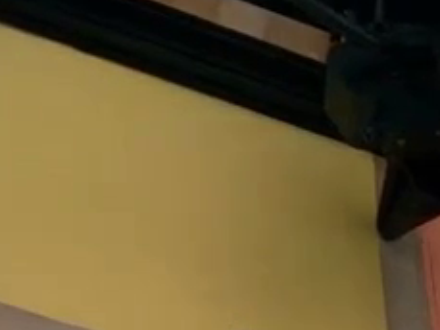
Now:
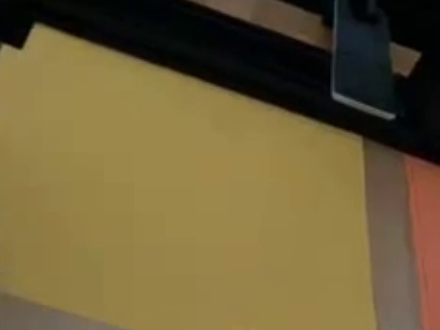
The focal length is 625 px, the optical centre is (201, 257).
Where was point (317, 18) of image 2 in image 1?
[326, 35]
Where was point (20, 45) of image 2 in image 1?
moved
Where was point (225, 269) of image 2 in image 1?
[238, 285]
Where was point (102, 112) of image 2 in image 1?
[115, 128]
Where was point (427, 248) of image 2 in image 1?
[437, 264]
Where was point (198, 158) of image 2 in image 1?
[210, 174]
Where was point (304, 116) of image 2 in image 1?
[314, 132]
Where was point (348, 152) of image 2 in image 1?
[358, 168]
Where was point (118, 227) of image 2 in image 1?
[131, 243]
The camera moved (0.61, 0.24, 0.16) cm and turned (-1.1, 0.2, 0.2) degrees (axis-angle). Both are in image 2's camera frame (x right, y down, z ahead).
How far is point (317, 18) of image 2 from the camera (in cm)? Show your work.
In image 1: (326, 35)
Lens distortion: small
Without the rotation = (326, 35) rotated by (1.1, -0.2, -0.2) degrees = (324, 21)
Parallax in x = 324 - 317 = 7 px, too small to triangulate
Depth by eye ~ 57.4 cm
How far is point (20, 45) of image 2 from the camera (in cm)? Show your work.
In image 1: it moved, so can't triangulate
Depth by eye ~ 21.0 cm
